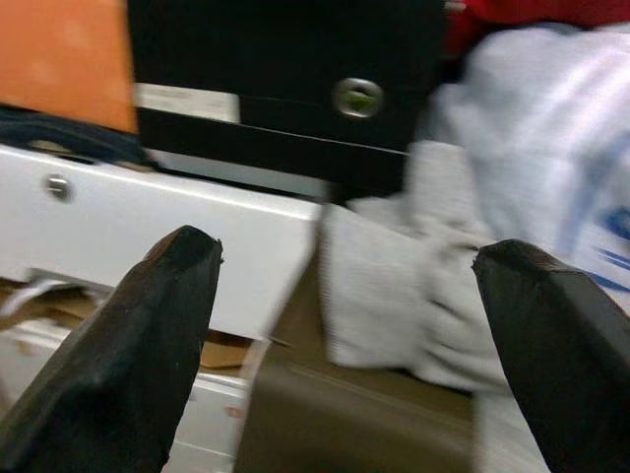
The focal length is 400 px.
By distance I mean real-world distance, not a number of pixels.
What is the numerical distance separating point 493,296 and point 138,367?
7.8cm

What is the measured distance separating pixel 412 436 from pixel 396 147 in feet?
0.55

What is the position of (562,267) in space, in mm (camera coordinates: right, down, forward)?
(50, 7, 80)

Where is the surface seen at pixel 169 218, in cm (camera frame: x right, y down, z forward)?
(-11.8, -1.1, 32.2)

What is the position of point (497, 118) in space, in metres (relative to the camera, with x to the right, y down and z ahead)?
(0.118, -0.073, 0.256)

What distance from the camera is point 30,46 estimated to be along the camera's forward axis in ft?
0.95

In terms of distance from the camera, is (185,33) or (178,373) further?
(185,33)

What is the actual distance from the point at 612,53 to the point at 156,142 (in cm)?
31.3

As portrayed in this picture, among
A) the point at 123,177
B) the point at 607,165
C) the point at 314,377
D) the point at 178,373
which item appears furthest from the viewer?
the point at 123,177

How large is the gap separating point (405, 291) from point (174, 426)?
111 millimetres

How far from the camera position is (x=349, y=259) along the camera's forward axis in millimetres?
174

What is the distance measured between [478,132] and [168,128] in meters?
0.21

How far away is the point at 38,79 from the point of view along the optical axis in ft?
0.99

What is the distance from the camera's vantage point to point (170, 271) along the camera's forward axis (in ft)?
0.24

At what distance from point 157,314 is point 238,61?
0.22m

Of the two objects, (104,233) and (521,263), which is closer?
(521,263)

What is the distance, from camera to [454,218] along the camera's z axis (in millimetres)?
236

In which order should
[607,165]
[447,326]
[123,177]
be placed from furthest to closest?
[123,177], [607,165], [447,326]

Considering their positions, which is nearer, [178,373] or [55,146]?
[178,373]

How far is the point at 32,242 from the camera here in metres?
0.36

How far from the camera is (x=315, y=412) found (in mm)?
184

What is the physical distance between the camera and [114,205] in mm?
325

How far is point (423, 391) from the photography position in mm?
190
